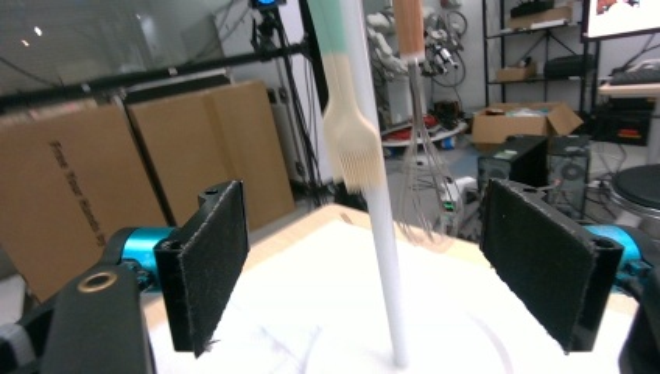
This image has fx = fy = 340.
Question: Which one is less deep in the scene, the pole at (382, 234) or the surface at (483, 183)?
Answer: pole at (382, 234)

Question: please estimate depth for the surface at (252, 36)
Use m.
Answer: 1.29

Question: Tell me the distance from the camera to the surface at (277, 88). Use m.
Answer: 2.24

Question: Say the depth of the surface at (365, 257). Use m.
Answer: 0.54

